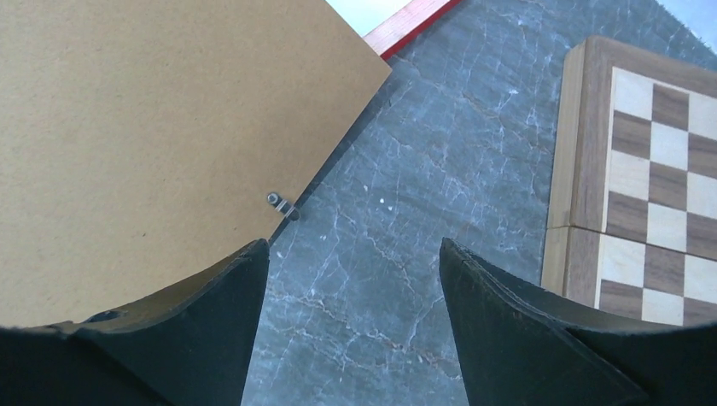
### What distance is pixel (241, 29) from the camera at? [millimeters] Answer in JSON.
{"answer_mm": 201}

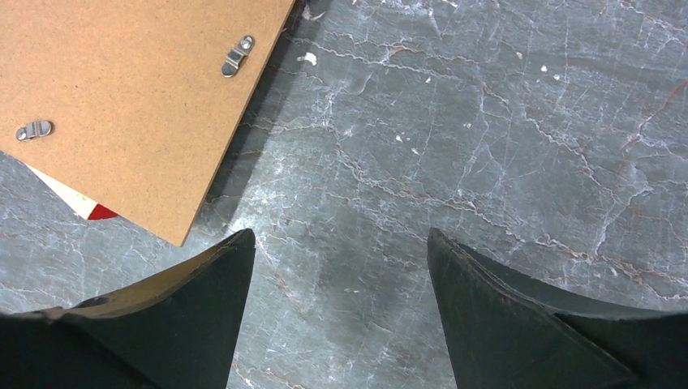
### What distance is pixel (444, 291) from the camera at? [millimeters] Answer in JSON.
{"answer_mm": 124}

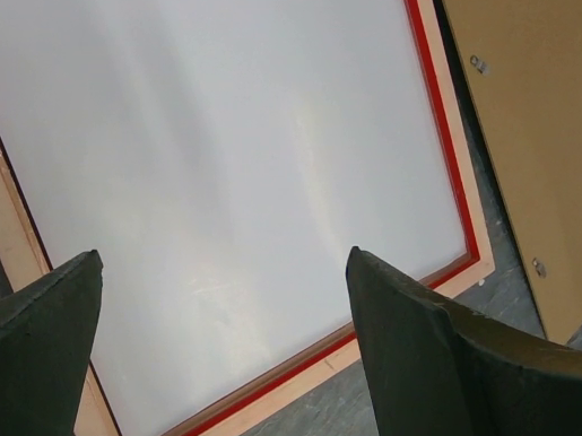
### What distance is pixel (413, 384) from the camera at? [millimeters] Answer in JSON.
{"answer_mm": 103}

